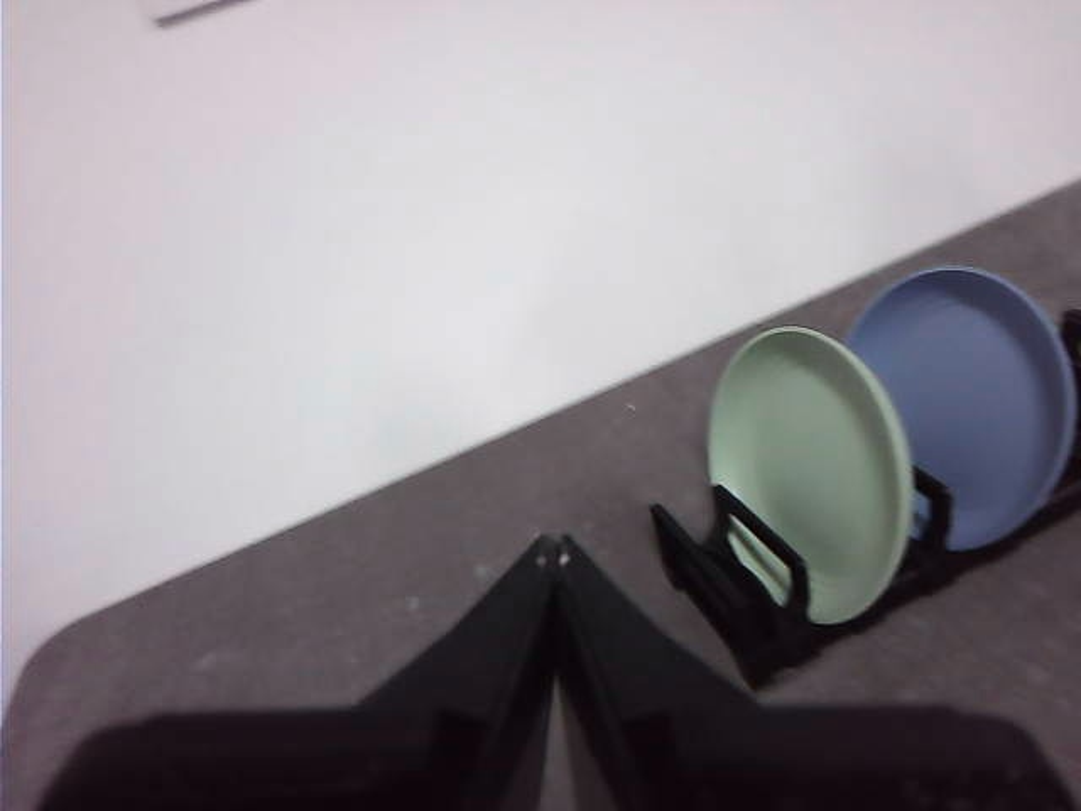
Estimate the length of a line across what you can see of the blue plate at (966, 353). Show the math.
True span ≈ 17.9 cm
Opposite edges: (920, 273), (1036, 508)
Apparent span = √((1036 − 920)² + (508 − 273)²) = 262 px
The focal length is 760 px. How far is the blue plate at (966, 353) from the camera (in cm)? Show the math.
Distance from the camera = focal length × true span / apparent span = 760 × 17.9 / 262 = 51.9 cm
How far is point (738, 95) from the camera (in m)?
0.808
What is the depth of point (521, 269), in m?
0.795
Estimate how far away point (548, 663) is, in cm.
11.8
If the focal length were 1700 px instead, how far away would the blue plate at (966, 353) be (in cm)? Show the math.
Distance from the camera = focal length × true span / apparent span = 1700 × 17.9 / 262 = 116.1 cm
